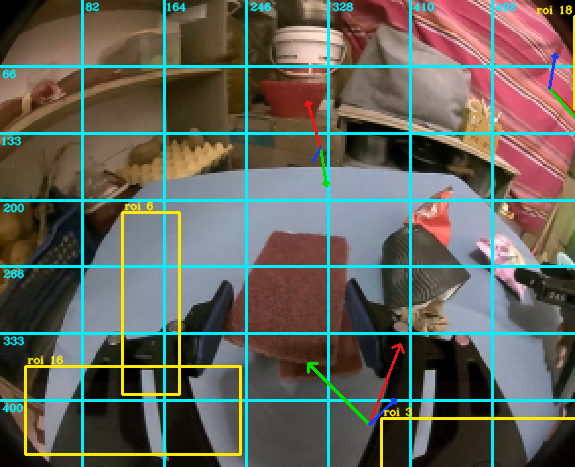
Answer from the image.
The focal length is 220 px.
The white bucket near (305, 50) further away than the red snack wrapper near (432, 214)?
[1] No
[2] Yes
[2]
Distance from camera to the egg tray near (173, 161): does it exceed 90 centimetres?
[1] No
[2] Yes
[1]
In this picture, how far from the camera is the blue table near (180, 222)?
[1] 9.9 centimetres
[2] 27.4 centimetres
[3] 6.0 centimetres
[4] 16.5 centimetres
[2]
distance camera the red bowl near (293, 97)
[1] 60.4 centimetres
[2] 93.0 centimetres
[1]
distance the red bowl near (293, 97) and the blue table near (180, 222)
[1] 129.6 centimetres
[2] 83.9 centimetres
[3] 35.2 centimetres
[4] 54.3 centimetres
[4]
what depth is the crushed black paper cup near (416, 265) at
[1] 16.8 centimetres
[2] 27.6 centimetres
[1]
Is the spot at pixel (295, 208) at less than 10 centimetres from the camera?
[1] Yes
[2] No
[2]
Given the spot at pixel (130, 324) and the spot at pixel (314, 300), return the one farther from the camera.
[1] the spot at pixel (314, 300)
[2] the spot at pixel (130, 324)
[2]
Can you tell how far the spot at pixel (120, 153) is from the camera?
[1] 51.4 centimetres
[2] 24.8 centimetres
[1]
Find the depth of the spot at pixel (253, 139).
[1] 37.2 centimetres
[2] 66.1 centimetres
[2]
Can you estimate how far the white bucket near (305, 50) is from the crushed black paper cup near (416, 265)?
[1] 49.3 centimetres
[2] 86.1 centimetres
[2]
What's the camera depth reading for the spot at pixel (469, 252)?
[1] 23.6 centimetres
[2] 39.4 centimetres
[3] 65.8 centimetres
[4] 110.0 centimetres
[1]
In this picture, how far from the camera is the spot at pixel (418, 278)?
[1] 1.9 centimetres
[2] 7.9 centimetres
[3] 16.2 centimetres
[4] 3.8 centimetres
[3]
